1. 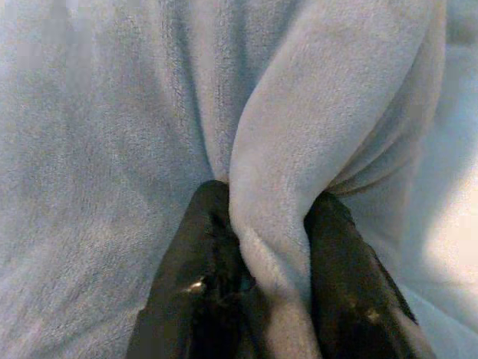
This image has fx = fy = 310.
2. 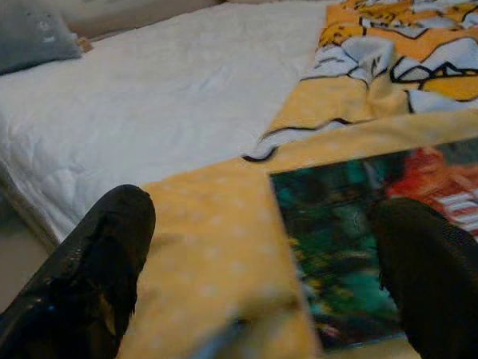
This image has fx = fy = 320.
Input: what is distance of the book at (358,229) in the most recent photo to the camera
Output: 8.6 inches.
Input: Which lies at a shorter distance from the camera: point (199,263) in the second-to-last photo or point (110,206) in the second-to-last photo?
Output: Point (199,263) in the second-to-last photo.
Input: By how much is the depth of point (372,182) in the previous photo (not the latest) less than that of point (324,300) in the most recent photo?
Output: 3.7 inches.
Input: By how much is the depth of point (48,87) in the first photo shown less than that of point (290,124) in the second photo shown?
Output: 10.0 inches.
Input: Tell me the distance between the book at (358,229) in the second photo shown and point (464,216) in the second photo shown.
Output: 2.8 inches.
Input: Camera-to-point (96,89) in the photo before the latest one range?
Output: 3.7 inches.
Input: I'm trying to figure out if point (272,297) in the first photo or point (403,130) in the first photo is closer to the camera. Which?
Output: Point (272,297) in the first photo.
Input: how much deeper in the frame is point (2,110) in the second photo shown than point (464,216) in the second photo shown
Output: 20.5 inches.
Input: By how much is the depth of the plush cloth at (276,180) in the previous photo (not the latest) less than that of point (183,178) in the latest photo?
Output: 10.0 inches.
